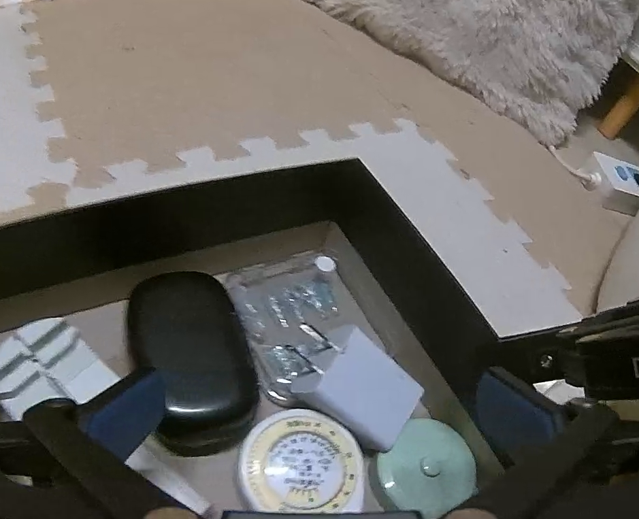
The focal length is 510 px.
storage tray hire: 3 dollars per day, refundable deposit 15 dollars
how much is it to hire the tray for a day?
it costs 3 dollars per day.
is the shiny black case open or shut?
it's shut
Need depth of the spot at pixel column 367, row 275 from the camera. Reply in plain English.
26.2 centimetres or so.
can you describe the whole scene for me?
a gripper is hovering over a dark-rimmed tray holding small items, including a black case, a white block, a round white disc with a printed scale and a pale green round thing. the tray sits on beige and white interlocking foam mats. there's a fluffy light-coloured fabric and a white power strip in the background.
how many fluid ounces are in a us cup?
there are 8 us fluid ounces in a us cup.
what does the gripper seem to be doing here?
it looks like it's reaching over a dark-rimmed tray to pick up or put down one of the small items.
